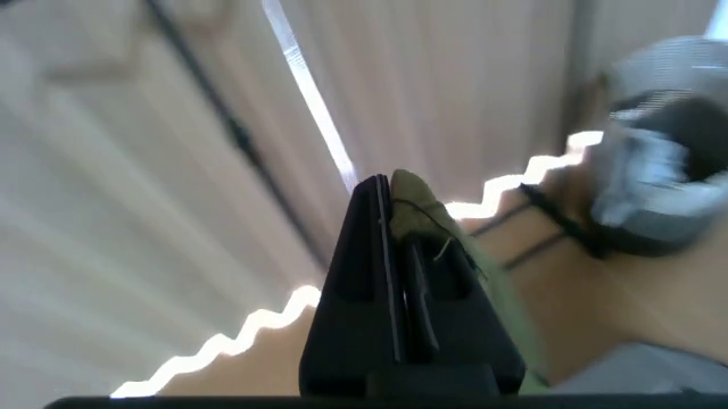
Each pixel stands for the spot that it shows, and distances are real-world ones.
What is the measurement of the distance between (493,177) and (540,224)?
0.727 feet

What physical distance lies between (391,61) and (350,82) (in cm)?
10.6

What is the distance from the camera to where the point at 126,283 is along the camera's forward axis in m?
0.985

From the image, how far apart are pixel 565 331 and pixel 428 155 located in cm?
62.3

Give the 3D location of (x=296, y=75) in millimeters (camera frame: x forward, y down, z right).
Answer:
(771, -256, -130)

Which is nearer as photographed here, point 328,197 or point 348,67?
point 348,67

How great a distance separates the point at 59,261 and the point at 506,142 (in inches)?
50.27

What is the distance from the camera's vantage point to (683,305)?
0.988 metres

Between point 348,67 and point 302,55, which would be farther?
point 348,67

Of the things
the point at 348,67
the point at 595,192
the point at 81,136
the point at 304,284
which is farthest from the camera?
the point at 304,284

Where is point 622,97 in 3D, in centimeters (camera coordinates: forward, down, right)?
(105.1, -28.9, 73.9)

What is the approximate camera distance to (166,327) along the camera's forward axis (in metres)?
1.165

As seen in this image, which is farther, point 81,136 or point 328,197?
point 328,197

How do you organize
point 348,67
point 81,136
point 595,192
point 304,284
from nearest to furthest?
point 81,136 → point 348,67 → point 595,192 → point 304,284

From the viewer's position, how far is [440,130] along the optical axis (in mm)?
1081

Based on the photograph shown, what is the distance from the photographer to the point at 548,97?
114.4 centimetres

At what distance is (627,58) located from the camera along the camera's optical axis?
1.162 m

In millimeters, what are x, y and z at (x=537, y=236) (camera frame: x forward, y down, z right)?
(1231, 120, 584)

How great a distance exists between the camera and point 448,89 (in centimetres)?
98.4

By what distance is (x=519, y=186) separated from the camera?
1365 millimetres

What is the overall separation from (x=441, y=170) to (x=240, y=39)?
0.712 metres

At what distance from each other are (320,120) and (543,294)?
0.824m

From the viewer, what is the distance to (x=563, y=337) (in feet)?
3.352
